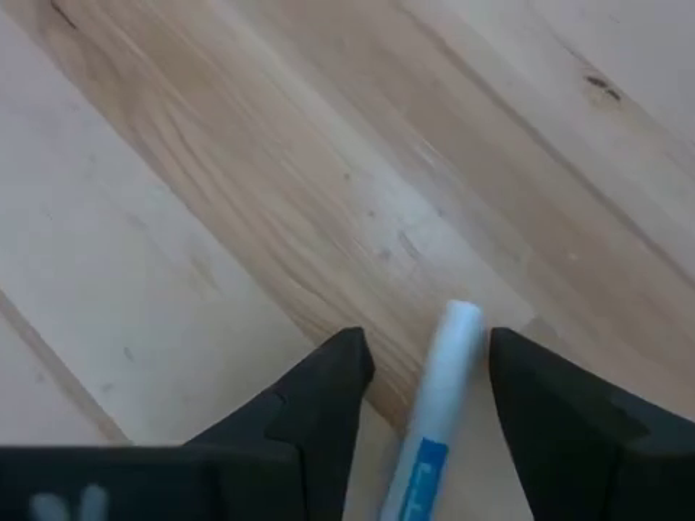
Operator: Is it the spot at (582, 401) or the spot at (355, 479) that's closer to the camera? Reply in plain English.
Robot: The spot at (582, 401), I think.
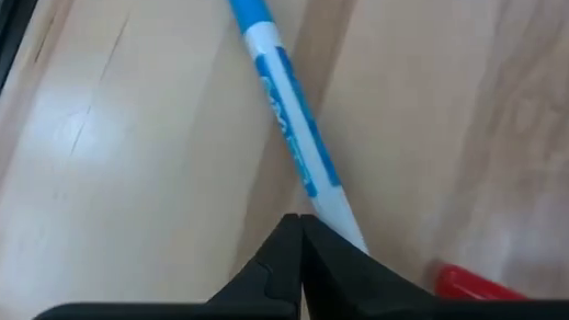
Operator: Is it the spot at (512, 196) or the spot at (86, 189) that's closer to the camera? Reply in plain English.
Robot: The spot at (512, 196), I think.
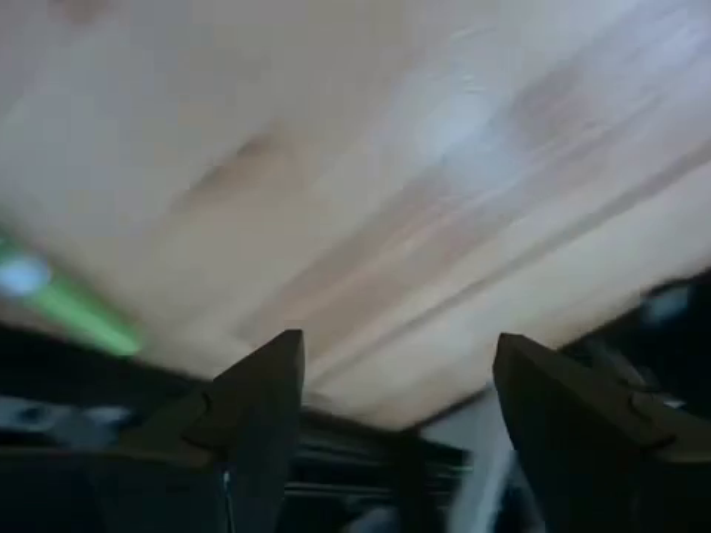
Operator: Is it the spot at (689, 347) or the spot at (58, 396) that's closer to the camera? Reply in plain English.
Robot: The spot at (58, 396), I think.
